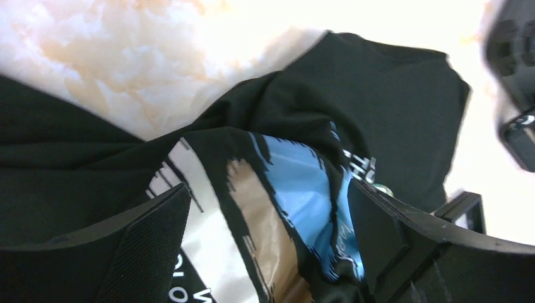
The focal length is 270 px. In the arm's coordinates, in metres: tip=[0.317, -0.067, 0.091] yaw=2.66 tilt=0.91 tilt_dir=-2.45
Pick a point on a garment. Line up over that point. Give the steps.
Garment: at (346, 119)
Where the gripper would land: (241, 175)
Error right in the image ≈ 0.080 m
Error up in the image ≈ 0.042 m
Image right, in the arm's axes = (cos(yaw), sin(yaw)) = (cos(2.66), sin(2.66)) = (-0.886, 0.463)
Image up, in the arm's axes = (-sin(yaw), cos(yaw)) = (-0.463, -0.886)
Move = error right × image right + error up × image up = 0.080 × (-0.886, 0.463) + 0.042 × (-0.463, -0.886) = (-0.090, 0.000) m
New position = tip + move = (0.317, -0.067) + (-0.090, 0.000) = (0.227, -0.067) m
Distance to move = √((-0.090)² + 0.000²) = 0.090 m
Lined up before moving (within 0.02 m)? 0.090 ≥ 0.02, so no
